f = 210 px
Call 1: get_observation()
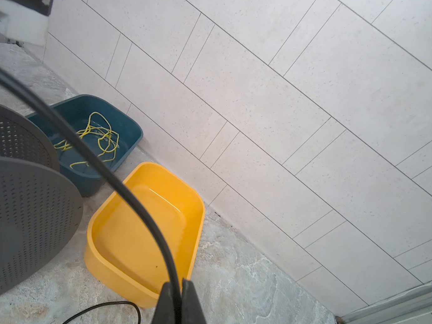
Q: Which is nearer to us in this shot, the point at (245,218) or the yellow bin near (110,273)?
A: The yellow bin near (110,273).
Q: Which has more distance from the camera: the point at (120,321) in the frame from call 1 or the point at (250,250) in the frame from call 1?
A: The point at (250,250) in the frame from call 1.
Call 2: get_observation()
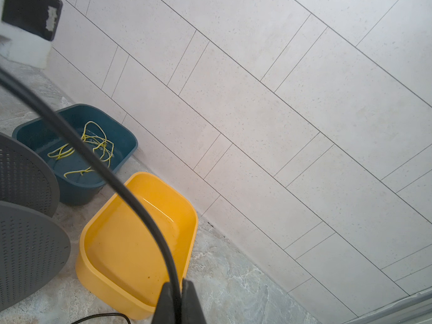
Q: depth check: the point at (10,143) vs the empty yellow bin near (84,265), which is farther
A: The empty yellow bin near (84,265).
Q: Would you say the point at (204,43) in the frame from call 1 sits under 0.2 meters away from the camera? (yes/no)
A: No.
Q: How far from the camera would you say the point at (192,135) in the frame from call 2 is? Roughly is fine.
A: 0.55 meters.
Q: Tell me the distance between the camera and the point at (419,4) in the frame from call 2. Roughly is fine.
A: 0.41 meters.
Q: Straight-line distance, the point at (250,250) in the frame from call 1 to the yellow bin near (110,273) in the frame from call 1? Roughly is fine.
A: 0.39 meters.
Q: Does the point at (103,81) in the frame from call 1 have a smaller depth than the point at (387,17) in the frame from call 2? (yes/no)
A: No.
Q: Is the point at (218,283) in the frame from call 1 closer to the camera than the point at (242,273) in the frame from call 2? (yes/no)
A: Yes.
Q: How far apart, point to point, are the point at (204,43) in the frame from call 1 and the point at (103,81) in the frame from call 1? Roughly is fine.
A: 0.30 meters.
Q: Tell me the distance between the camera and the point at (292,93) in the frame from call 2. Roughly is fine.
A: 0.48 meters.
